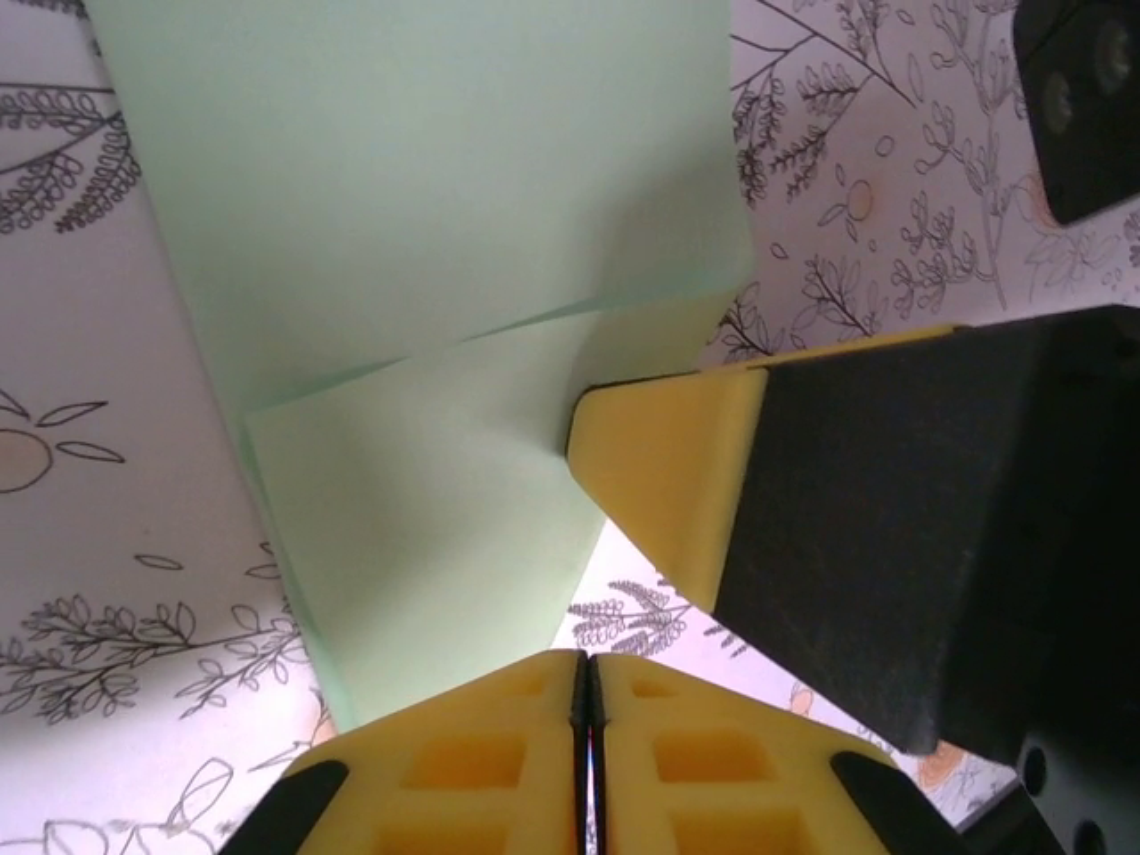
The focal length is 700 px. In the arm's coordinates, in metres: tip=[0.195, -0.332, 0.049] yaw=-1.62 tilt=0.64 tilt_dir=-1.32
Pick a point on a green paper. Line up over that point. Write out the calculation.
Green paper: pixel (437, 526)
Going straight down, the gripper lands at: (471, 582)
Offset right in the picture ≈ -0.006 m
Offset up in the picture ≈ 0.012 m
Picture right, in the arm's axes = (cos(yaw), sin(yaw)) = (cos(-1.62), sin(-1.62)) = (-0.049, -0.999)
Picture up, in the arm's axes = (-sin(yaw), cos(yaw)) = (0.999, -0.049)
Move = offset right × picture right + offset up × picture up = -0.006 × (-0.049, -0.999) + 0.012 × (0.999, -0.049) = (0.012, 0.005) m
Goal = tip + move = (0.195, -0.332) + (0.012, 0.005) = (0.207, -0.327) m
Length of the move = √(0.012² + 0.005²) = 0.013 m
Lined up before moving (within 0.02 m)? 0.013 < 0.02, so yes
